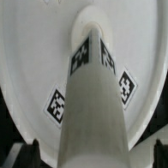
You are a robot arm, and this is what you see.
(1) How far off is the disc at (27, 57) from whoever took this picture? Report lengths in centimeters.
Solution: around 16.1 centimeters
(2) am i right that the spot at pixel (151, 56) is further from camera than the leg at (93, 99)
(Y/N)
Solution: Y
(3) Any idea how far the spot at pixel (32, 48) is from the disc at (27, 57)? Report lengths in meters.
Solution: around 0.008 meters
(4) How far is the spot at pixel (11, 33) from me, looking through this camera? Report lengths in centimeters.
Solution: around 15.4 centimeters
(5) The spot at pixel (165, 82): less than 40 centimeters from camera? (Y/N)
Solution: Y
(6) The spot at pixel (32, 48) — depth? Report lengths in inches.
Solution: around 6.3 inches
